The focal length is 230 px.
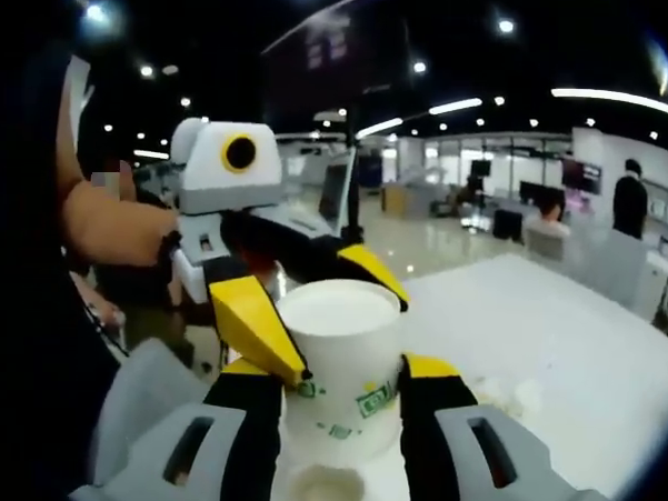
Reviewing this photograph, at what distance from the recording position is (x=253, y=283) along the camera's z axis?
96 millimetres

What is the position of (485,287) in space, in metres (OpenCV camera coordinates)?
(0.494, 0.120, 0.652)

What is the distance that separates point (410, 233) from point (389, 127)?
300.5 centimetres

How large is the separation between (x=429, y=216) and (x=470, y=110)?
2.987 meters

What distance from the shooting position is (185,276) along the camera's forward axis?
0.108 meters

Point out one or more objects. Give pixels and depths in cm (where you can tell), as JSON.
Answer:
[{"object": "table", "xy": [570, 348]}, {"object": "white paper cup", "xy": [342, 364], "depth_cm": 7.7}]

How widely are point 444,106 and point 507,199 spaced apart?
2.321m

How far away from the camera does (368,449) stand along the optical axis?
3.47 inches

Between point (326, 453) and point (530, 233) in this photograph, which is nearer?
point (326, 453)

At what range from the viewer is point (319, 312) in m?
0.091

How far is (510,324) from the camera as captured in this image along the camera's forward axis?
0.452 meters

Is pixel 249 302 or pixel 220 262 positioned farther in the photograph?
pixel 220 262

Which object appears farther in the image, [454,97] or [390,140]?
[390,140]

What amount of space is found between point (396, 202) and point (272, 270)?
542.1cm

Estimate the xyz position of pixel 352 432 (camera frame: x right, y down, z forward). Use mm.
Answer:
(8, 84, 85)

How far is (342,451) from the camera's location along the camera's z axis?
8.6 cm

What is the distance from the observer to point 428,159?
5.315m

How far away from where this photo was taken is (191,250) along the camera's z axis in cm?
11.3
